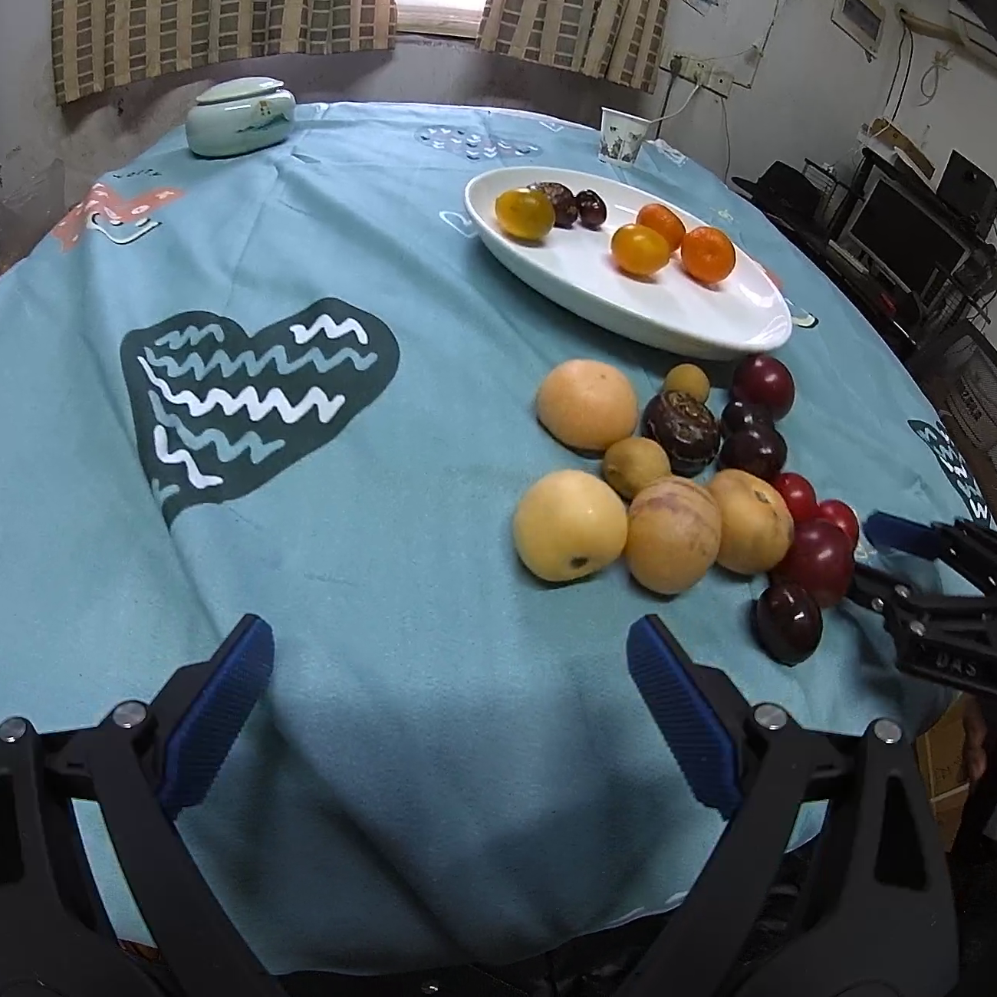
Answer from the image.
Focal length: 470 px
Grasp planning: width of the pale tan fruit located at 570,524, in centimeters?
3.9 cm
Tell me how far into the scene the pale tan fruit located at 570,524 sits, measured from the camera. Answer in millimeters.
148 mm
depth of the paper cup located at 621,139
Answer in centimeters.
48.4 cm
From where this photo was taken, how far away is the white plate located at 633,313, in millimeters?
212 mm
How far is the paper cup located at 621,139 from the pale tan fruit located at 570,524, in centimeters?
62.4 cm
